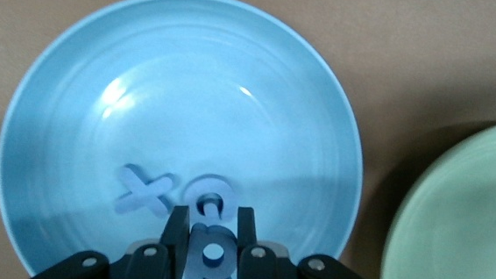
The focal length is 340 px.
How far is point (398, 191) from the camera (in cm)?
22.1
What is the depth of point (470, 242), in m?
0.220
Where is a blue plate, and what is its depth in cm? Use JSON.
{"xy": [177, 89], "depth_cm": 20.0}
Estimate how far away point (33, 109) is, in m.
0.182
